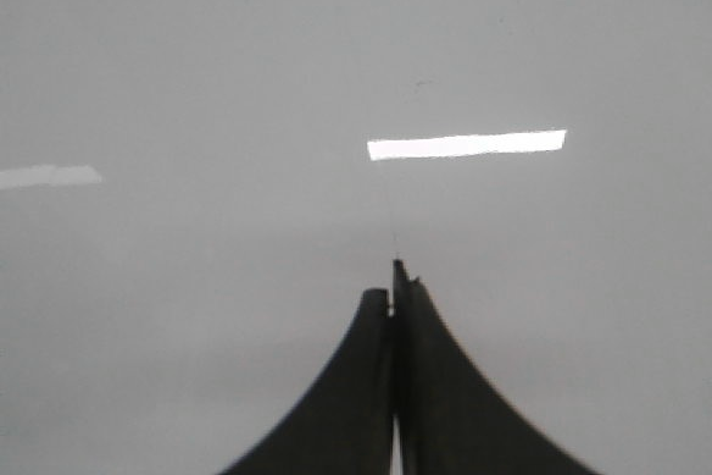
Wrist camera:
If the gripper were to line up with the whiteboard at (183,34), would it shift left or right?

left

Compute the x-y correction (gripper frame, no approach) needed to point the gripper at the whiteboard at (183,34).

0.117m to the left and 0.023m up

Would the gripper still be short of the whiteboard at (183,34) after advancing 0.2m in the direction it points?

yes

